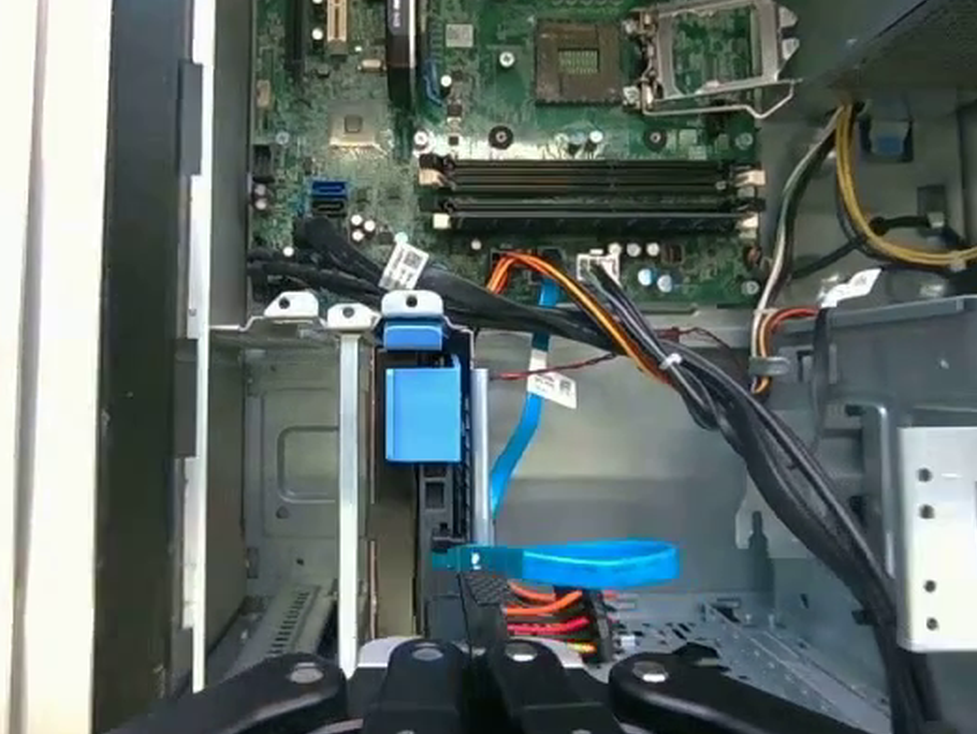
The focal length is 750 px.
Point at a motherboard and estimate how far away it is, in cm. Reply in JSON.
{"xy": [511, 47], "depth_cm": 36.3}
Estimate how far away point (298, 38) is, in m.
0.358
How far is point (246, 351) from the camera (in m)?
0.363
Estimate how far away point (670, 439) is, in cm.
36.8
